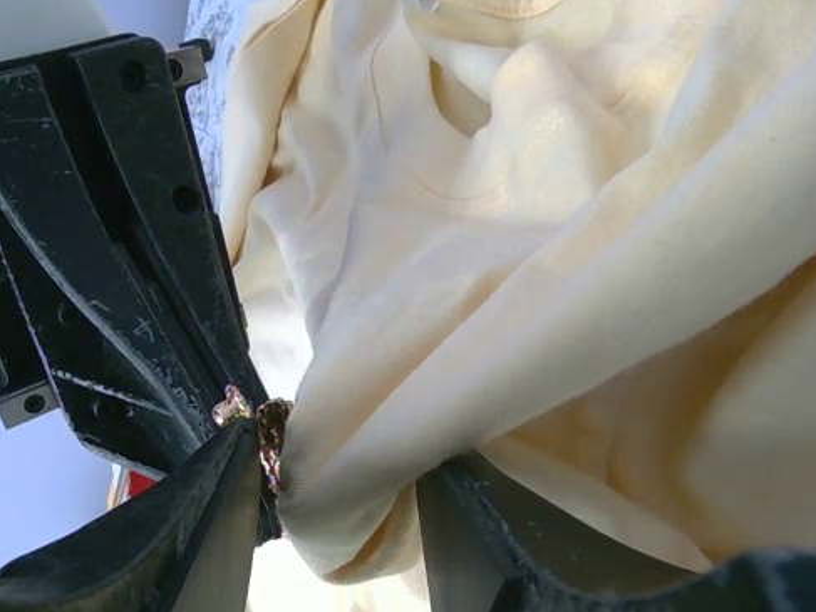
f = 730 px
how far left or right do the fingers have to go to be in line with the cloth located at (785,374)
Answer: Right by 8.4 centimetres
